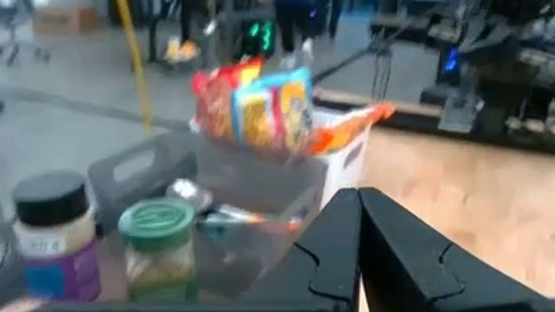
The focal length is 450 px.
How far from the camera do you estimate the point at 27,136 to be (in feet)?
9.86

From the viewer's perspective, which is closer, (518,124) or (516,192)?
(516,192)

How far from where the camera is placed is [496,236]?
1.533 ft

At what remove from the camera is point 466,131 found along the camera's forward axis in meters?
0.71

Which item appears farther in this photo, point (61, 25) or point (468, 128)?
point (61, 25)

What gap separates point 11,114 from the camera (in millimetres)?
3389

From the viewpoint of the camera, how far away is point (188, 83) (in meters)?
4.19

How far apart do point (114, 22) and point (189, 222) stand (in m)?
6.10

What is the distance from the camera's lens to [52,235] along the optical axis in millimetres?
306

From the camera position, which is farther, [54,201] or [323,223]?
[54,201]

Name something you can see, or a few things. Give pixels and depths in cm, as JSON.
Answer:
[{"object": "green spice bottle", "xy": [160, 244], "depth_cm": 27.2}, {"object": "dark-capped bottle", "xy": [52, 237], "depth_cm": 30.7}]

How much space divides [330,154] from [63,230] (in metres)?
0.25

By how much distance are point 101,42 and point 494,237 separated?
19.643 feet

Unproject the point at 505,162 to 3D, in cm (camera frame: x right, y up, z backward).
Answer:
(33.8, -1.1, -64.3)

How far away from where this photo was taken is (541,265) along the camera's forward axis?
1.385 feet

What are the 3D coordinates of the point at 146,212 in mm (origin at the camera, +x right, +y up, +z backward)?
(-81, -35, -290)

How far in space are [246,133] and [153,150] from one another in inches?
3.98

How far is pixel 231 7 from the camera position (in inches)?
190.51
